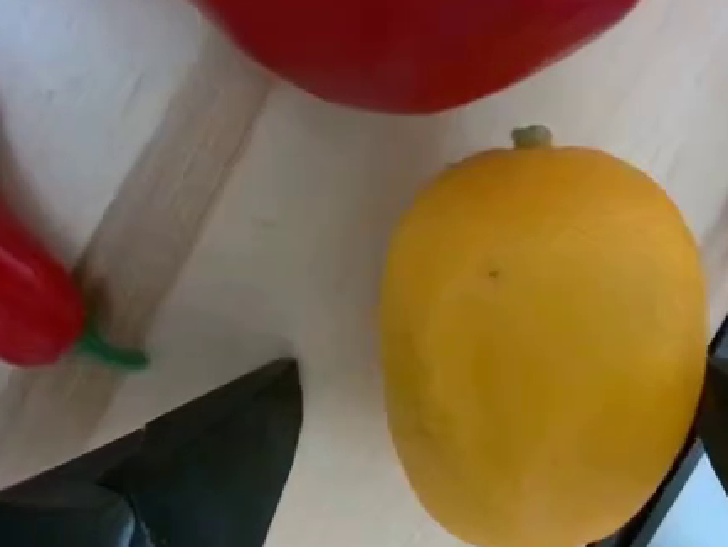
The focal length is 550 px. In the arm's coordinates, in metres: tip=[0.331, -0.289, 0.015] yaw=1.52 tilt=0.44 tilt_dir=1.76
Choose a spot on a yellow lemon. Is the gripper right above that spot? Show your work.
Yellow lemon: pixel (542, 342)
Spot straight below the gripper: (496, 385)
Error right in the image ≈ -0.011 m (measured parallel to the ground, though from here the point appears right of the landing spot)
Error up in the image ≈ 0.020 m
Image right, in the arm's axes = (cos(yaw), sin(yaw)) = (cos(1.52), sin(1.52)) = (0.051, 0.999)
Image up, in the arm's axes = (-sin(yaw), cos(yaw)) = (-0.999, 0.051)
Move = error right × image right + error up × image up = -0.011 × (0.051, 0.999) + 0.020 × (-0.999, 0.051) = (-0.021, -0.010) m
New position = tip + move = (0.331, -0.289) + (-0.021, -0.010) = (0.310, -0.299) m
Length of the move = √((-0.021)² + (-0.010)²) = 0.023 m
Lined up (within 0.02 m)? 0.023 ≥ 0.02, so no
